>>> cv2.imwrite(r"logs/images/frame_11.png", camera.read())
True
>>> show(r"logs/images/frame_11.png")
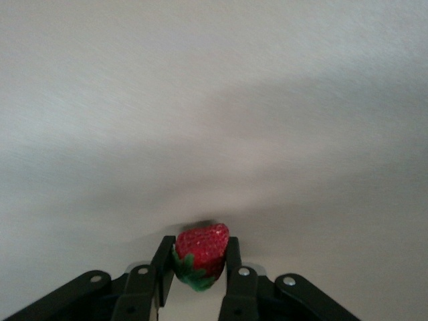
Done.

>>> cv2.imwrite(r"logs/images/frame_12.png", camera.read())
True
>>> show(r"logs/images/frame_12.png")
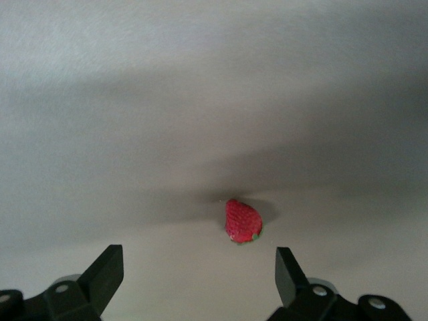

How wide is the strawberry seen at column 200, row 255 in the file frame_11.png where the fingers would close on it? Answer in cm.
approximately 2.9 cm

